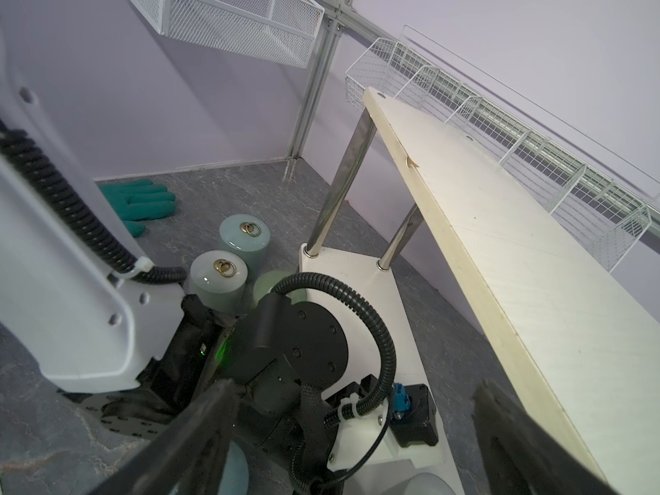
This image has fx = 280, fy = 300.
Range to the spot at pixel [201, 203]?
around 60.1 cm
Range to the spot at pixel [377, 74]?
around 67.1 cm
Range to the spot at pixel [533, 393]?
around 11.4 cm
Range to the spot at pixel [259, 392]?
around 18.4 cm
